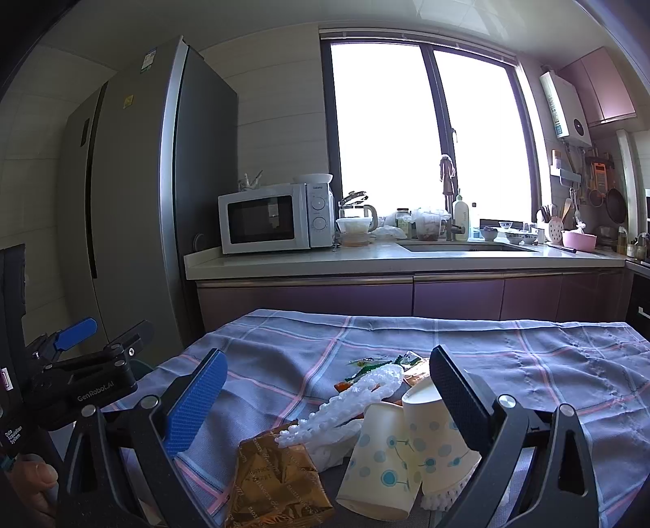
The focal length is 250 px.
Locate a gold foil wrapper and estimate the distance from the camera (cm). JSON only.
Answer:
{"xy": [276, 483], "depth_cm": 14.1}

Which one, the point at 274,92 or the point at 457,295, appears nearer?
the point at 457,295

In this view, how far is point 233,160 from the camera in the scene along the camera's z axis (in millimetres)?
1144

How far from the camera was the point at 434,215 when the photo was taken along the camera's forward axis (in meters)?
1.119

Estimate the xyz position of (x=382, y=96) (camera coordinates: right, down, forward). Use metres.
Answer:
(0.329, -1.084, 1.146)

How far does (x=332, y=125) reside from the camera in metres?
1.163

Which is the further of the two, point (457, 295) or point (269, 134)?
point (269, 134)

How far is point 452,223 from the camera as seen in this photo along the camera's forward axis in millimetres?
1105

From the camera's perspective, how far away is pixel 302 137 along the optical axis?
1154 millimetres

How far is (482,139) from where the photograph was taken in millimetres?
1153

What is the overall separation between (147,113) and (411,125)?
51.96 inches

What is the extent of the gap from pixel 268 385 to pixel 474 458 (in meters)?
0.257

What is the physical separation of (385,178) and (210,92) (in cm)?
101.5

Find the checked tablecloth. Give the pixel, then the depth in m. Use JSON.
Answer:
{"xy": [284, 361], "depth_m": 0.340}

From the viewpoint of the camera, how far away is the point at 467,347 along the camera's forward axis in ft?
1.136

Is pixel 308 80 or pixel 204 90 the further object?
pixel 308 80

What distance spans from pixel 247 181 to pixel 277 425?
108.5cm

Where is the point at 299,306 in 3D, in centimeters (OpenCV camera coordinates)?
(-8.3, 7.7, 75.8)

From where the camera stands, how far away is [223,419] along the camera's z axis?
228 mm
